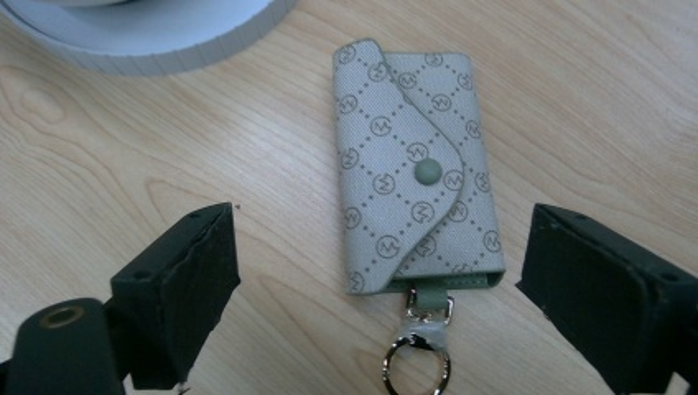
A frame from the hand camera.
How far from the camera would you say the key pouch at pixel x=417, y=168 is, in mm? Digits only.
136
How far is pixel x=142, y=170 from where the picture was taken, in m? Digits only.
0.160
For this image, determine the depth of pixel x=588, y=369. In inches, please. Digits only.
5.7
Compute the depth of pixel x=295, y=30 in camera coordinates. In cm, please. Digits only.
18.2
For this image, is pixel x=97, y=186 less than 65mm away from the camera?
No.
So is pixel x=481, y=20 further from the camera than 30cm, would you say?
No.
